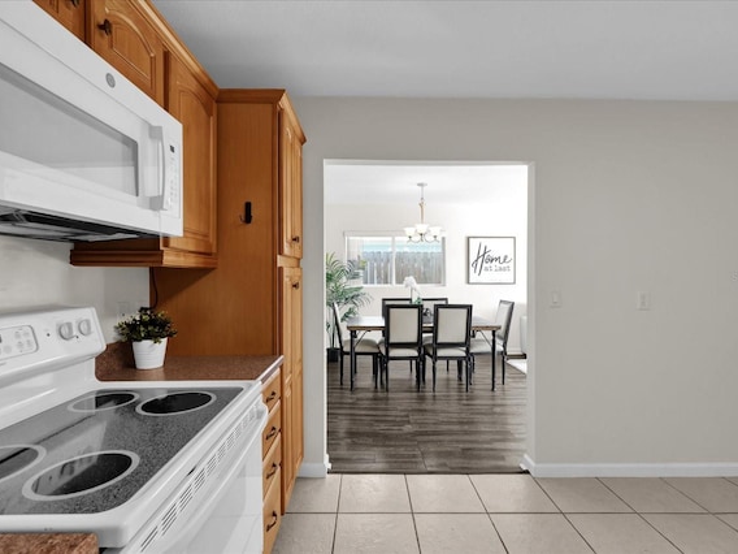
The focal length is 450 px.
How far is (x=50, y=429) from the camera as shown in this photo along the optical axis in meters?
1.17

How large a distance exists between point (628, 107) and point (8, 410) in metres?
3.40

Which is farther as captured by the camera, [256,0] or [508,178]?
[508,178]

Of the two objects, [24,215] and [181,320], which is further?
[181,320]

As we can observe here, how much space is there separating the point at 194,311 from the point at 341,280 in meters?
4.72

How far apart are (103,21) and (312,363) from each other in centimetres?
206

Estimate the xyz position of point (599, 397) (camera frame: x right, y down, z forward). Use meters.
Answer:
(1.46, 0.76, 2.89)

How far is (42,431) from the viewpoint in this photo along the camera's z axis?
116 cm

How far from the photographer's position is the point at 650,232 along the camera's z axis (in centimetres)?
288

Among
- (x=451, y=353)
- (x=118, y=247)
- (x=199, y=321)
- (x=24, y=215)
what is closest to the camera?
(x=24, y=215)

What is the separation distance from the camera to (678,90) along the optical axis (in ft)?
8.95

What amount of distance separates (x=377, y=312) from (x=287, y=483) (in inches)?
189

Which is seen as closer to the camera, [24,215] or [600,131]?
[24,215]

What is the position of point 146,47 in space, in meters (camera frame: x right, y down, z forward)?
(-0.73, -0.76, 1.48)

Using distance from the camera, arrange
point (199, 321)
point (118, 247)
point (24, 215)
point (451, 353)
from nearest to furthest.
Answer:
1. point (24, 215)
2. point (118, 247)
3. point (199, 321)
4. point (451, 353)

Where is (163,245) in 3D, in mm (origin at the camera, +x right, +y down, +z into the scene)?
(-723, -112, 1581)

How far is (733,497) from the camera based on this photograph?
8.56ft

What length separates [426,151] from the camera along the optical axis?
2.85m

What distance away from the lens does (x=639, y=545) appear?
84.3 inches

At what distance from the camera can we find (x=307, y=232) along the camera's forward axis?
284 cm

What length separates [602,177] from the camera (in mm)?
2861

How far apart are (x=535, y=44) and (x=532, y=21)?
0.23 metres

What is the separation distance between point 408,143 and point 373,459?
6.83 feet
